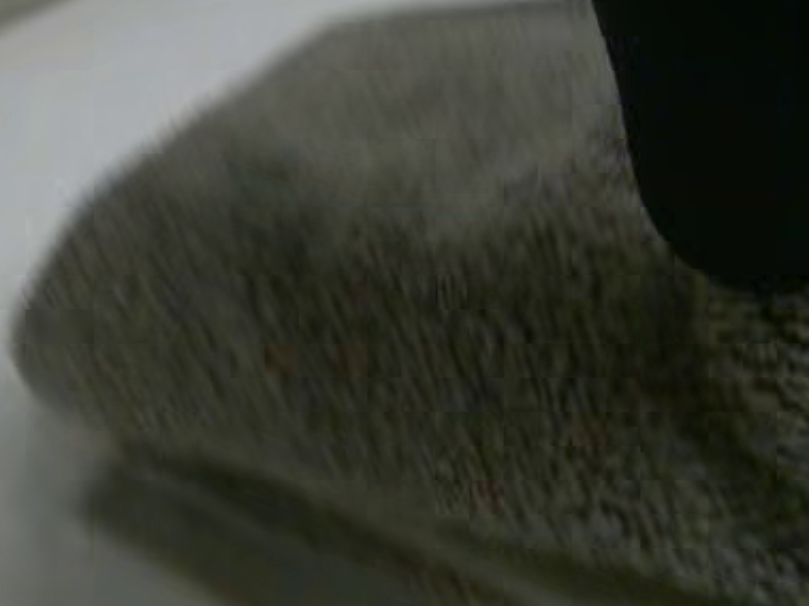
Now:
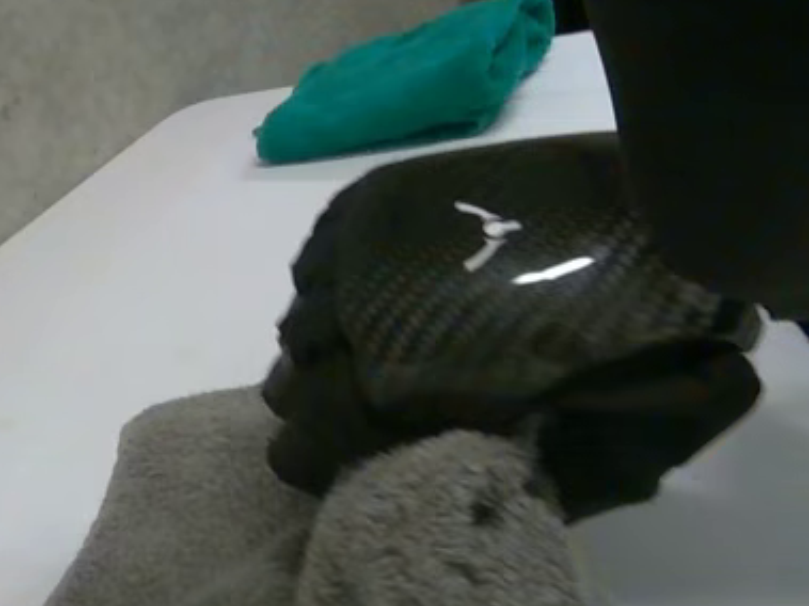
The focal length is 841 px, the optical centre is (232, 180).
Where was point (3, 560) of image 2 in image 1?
[76, 169]
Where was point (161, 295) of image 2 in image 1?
out of view
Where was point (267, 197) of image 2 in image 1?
out of view
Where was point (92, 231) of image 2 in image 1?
out of view
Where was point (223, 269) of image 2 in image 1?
out of view
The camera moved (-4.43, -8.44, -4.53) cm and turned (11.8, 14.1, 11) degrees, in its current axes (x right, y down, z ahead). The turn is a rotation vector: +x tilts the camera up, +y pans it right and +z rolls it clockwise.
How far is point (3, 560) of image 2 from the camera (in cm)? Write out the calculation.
Match in image 1: (76, 169)
Lens distortion: small
Without the rotation = (76, 169) rotated by (-11.8, -14.1, -11) degrees = (-141, 405)
Shift in y = 405 - 560 = -155 px
Pixels from centre = 405 - 180 = 225 px
Depth = (focal length * move down - pixels from centre * move ahead) / shift = (841 * (-8.44) - 225 * (-4.53)) / (-155) = (-7098.04 - (-1019.25)) / (-155) = -6078.79 / (-155) = 39.2 cm
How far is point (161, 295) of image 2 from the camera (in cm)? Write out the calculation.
Match in image 1: out of view, so can't triangulate
Estimated depth ≈ 57.0 cm
